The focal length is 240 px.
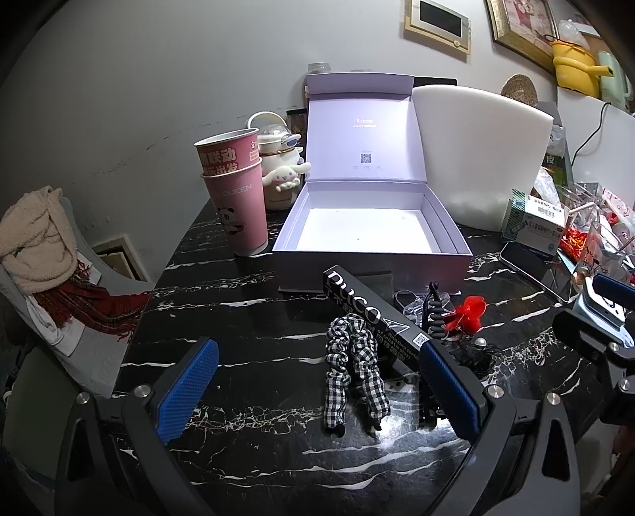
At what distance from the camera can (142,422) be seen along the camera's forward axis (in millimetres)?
47

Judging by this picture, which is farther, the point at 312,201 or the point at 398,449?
the point at 312,201

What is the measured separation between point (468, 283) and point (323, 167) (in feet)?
1.030

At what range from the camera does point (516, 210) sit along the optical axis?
0.287 metres

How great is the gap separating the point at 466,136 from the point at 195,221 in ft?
1.847

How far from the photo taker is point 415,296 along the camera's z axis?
263 millimetres

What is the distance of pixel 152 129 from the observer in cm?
52.4

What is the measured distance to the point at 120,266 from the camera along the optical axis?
2.471ft

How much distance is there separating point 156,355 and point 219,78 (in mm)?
669

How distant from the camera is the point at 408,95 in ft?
1.321

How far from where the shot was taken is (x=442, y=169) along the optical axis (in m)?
0.372

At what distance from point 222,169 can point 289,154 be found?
0.580 feet

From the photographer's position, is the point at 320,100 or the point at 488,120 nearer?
the point at 488,120

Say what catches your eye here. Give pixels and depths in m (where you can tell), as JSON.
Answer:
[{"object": "checked scrunchie", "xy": [372, 385], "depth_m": 0.156}, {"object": "black marble counter", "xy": [238, 318], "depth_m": 0.264}, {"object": "long black carton", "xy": [369, 314], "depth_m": 0.189}, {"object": "open lilac box", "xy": [373, 238], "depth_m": 0.360}, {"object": "black coiled hair tie", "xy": [435, 318]}]

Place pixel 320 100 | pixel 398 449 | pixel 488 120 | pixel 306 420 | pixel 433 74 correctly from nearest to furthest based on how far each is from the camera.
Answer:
pixel 398 449 → pixel 306 420 → pixel 488 120 → pixel 320 100 → pixel 433 74

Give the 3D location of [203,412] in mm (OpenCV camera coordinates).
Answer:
(-102, 130, 175)

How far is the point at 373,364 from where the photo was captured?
0.172m

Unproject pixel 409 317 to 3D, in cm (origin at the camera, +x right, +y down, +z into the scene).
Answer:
(9.8, 5.1, 23.9)
